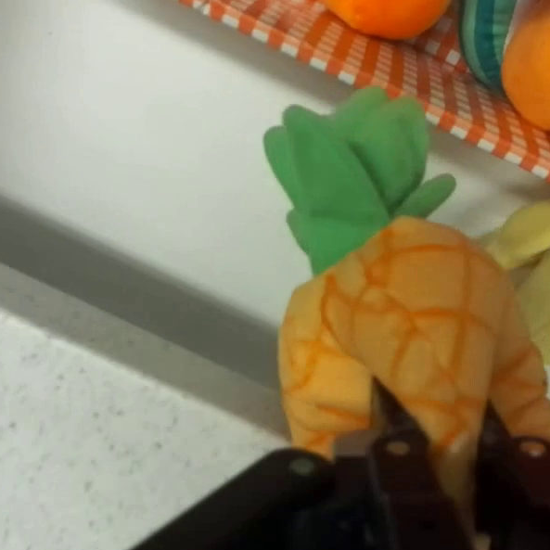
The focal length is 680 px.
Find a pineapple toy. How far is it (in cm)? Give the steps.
Location: (404, 318)
Opposite edges: (280, 330), (504, 271)
Size in the image = √((504 - 280)² + (330 - 271)²) = 232 px
True size ≈ 5.5 cm
Distance = focal length × true size / size in the image = 680 × 5.5 / 232 = 16.1 cm
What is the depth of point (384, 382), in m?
0.149
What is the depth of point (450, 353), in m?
0.143
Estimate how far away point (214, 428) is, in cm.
21.4
